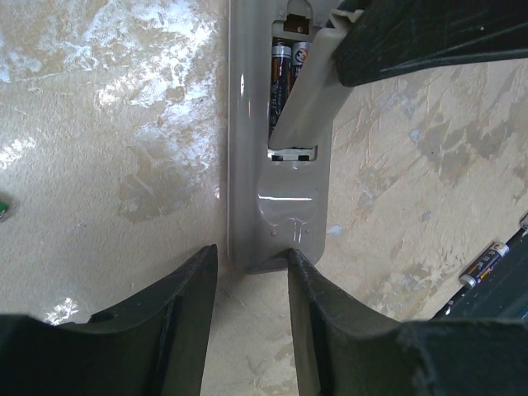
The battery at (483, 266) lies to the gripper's right.
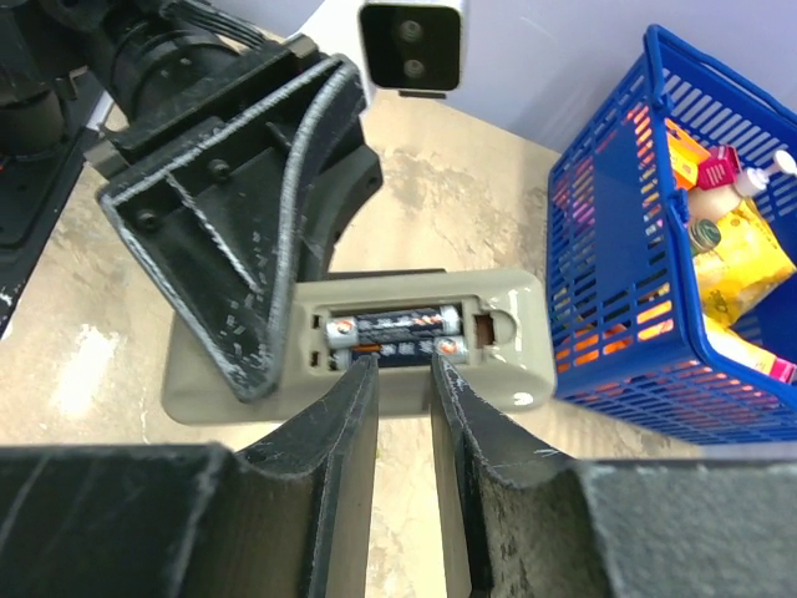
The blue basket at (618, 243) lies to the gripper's right.
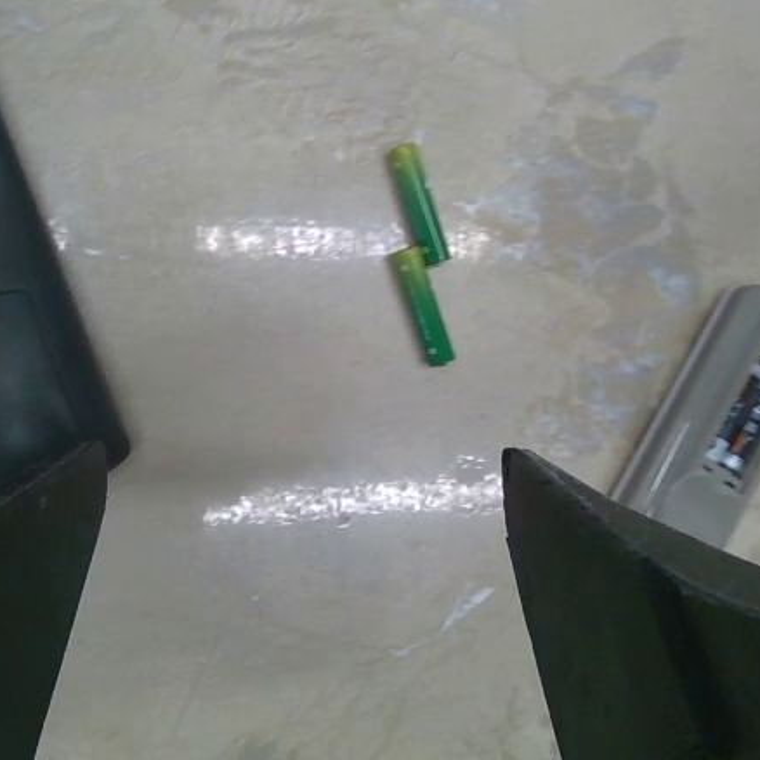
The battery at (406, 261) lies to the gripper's right.
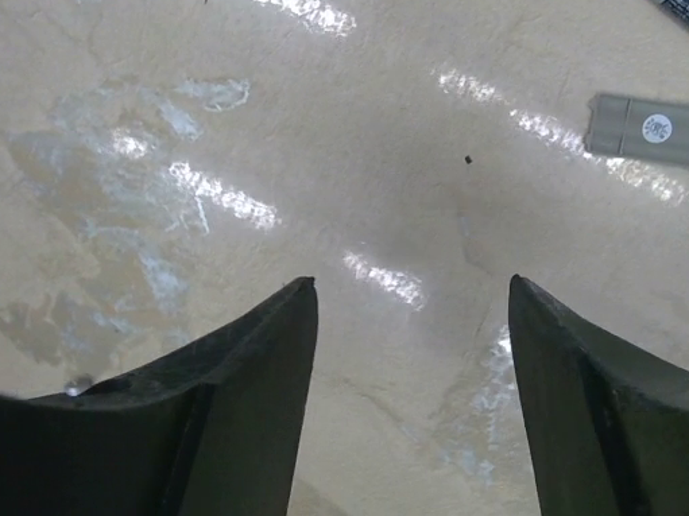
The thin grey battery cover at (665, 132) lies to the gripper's right.
